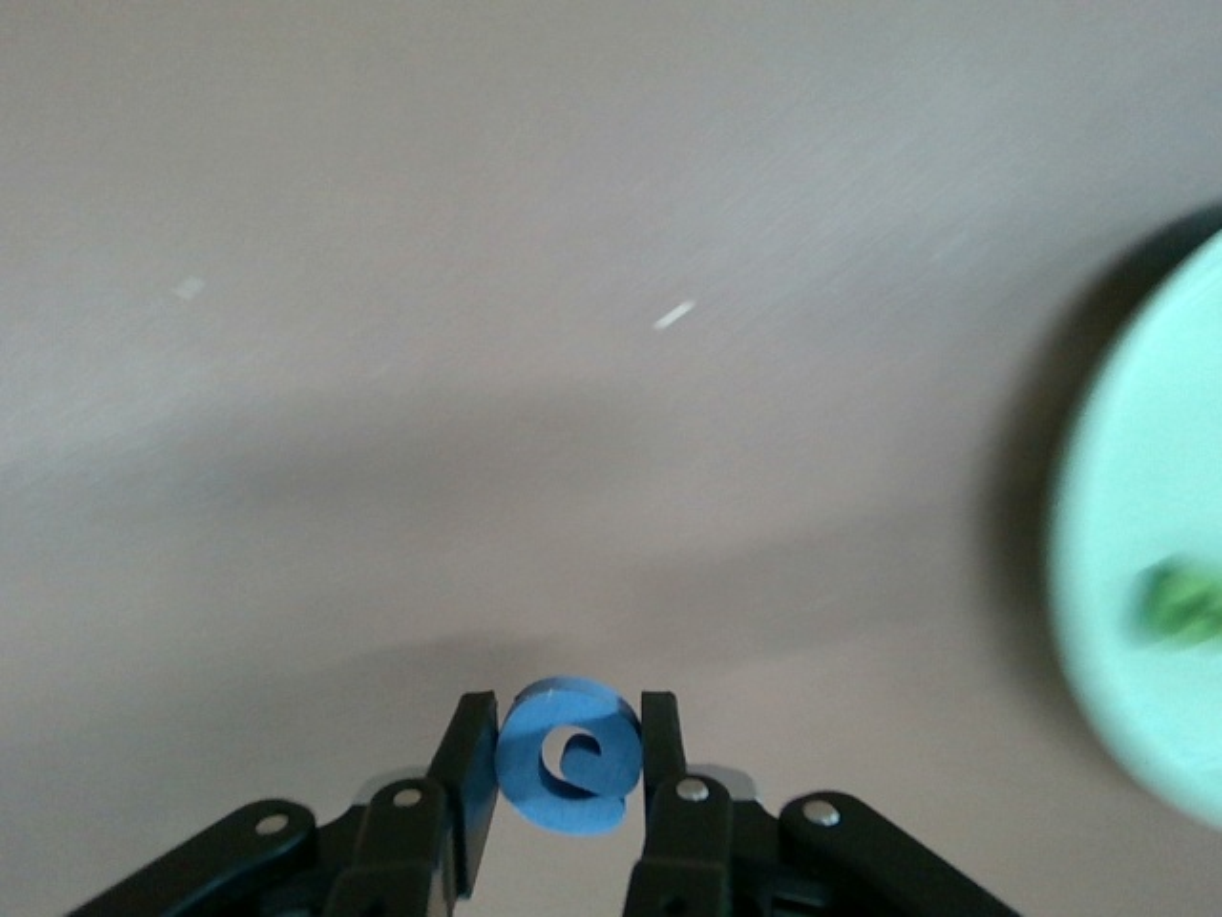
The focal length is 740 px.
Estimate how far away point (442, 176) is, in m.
0.203
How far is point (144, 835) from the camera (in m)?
0.228
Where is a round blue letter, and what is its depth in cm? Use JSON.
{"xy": [566, 759], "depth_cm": 15.6}
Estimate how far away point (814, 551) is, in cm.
22.4
